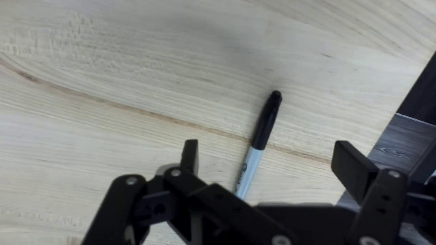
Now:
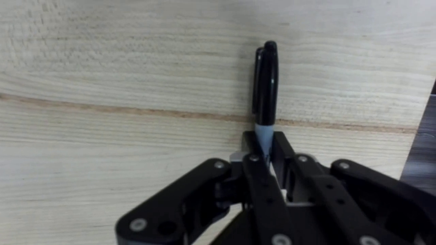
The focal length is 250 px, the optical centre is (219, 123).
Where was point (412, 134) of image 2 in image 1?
hidden
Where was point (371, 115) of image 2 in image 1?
[324, 150]
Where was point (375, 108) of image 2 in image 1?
[329, 146]
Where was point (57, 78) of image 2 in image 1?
[82, 75]
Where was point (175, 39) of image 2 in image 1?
[181, 65]
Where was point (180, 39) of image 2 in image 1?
[185, 65]
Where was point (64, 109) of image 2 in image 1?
[83, 99]
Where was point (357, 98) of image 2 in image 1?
[316, 136]
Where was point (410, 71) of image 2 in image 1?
[362, 124]
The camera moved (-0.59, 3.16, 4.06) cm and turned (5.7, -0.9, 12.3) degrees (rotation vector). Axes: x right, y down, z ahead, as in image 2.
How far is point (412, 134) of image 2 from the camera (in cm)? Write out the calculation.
In image 1: hidden, so can't triangulate
Depth by eye ≈ 19.1 cm
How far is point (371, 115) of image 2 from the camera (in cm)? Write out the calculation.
In image 1: (324, 150)
Lens distortion: small
Without the rotation = (324, 150) rotated by (-5.7, 0.9, -12.3) degrees = (336, 152)
Parallax in y = 152 - 115 = 37 px
Pixels from centre = 152 - 123 = 29 px
Depth = (focal length · move down - pixels from centre · move ahead) / parallax = (250 · 3.16 - 29 · 4.06) / 37 = (790 - 117.74) / 37 = 672.26 / 37 = 18.2 cm
